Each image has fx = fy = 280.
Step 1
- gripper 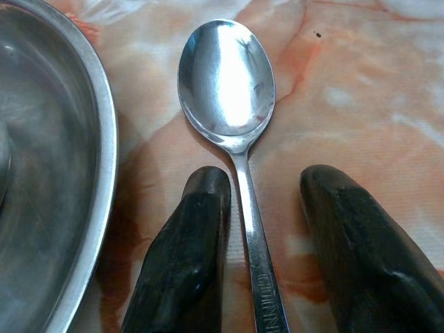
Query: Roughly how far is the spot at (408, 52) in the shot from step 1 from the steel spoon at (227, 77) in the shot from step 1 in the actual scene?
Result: Roughly 87 mm
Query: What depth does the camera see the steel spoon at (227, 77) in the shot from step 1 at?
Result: Roughly 113 mm
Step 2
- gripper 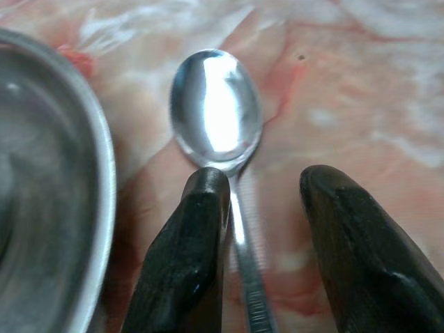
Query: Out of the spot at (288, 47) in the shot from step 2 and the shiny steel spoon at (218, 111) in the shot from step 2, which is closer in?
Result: The shiny steel spoon at (218, 111) in the shot from step 2
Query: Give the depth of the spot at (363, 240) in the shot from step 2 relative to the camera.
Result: Roughly 61 mm
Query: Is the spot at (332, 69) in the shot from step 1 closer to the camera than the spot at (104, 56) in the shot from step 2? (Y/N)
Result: Y
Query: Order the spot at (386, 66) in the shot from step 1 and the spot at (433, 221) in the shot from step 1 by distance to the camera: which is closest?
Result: The spot at (433, 221) in the shot from step 1
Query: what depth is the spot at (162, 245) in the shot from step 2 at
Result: Roughly 63 mm
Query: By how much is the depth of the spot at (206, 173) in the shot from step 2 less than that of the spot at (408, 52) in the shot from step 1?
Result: 36 mm
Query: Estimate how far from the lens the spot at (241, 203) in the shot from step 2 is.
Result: Roughly 116 mm
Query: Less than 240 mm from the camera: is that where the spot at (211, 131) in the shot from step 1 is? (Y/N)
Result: Y
